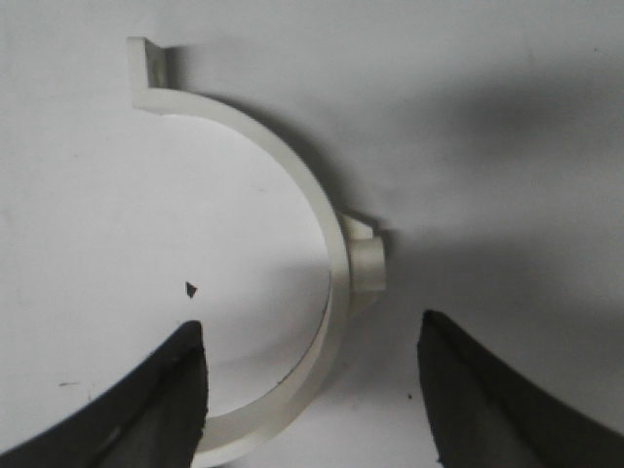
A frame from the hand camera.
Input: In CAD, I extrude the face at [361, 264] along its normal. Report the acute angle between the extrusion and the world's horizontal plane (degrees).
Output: 84
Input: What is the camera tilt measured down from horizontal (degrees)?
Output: 82
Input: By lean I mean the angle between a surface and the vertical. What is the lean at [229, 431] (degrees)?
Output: 8
